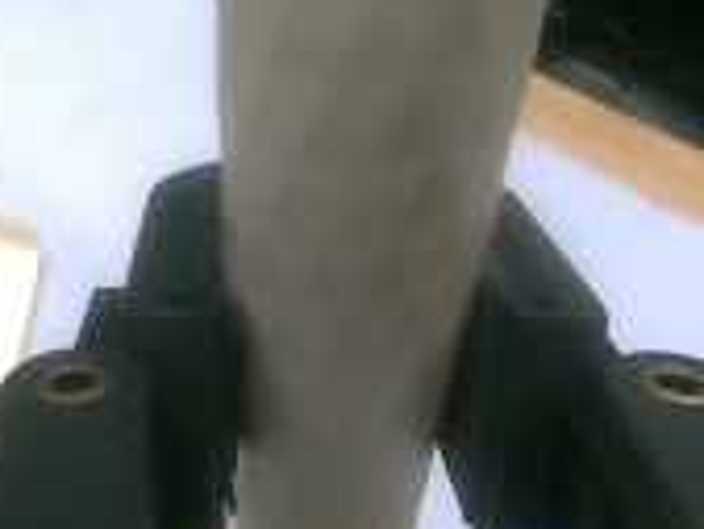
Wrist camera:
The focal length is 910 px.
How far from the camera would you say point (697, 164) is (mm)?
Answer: 474 millimeters
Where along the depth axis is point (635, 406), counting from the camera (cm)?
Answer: 7.4 centimeters
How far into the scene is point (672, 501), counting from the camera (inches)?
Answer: 2.5 inches
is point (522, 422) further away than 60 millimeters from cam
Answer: Yes
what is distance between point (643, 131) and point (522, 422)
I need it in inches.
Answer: 17.1 inches
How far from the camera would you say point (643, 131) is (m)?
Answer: 0.489 meters
